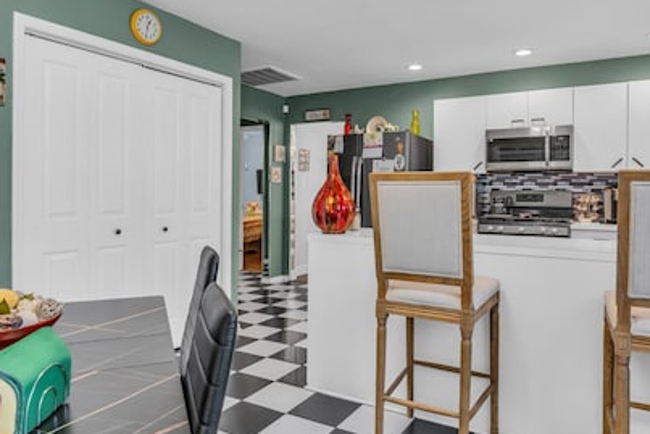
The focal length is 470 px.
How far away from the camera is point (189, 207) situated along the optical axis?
141 inches

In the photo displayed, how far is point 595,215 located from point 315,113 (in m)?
3.42

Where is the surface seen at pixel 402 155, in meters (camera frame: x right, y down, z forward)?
(0.76, -0.61, 4.51)

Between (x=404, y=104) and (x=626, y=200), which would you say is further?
(x=404, y=104)

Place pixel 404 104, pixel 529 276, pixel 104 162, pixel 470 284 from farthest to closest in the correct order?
pixel 404 104
pixel 104 162
pixel 529 276
pixel 470 284

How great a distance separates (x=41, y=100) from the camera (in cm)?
266

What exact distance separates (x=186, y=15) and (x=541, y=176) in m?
3.65

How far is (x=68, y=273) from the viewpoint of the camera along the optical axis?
2843 millimetres

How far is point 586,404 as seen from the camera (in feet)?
6.55

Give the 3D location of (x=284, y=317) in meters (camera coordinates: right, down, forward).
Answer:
(-0.36, 0.91, 4.33)

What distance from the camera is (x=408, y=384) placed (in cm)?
228

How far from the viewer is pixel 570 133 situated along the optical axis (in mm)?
4194

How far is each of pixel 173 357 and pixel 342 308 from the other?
1.39 m

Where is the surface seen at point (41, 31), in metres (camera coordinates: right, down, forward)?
(-1.59, -1.04, 2.60)

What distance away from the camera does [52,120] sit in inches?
107

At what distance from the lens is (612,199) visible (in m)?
4.35

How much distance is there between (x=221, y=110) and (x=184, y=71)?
1.52 feet

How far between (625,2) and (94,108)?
355 centimetres

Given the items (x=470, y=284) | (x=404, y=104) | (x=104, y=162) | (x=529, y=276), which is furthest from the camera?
(x=404, y=104)

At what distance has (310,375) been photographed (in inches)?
107

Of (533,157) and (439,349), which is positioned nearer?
(439,349)

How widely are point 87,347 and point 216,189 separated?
256cm

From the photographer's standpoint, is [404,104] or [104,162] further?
[404,104]
